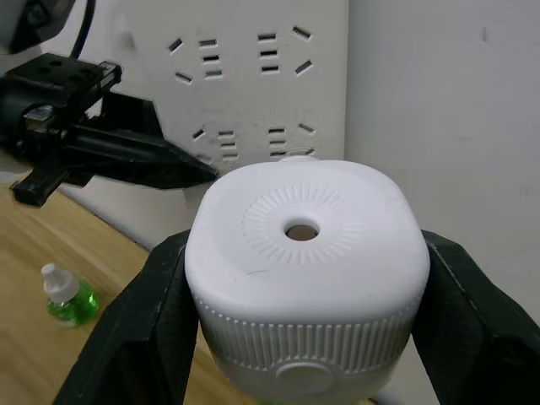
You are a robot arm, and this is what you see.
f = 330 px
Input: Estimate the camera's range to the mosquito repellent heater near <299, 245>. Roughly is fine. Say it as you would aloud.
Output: Seventy-six millimetres
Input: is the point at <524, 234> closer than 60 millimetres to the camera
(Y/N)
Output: N
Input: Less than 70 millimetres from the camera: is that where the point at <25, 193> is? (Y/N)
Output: N
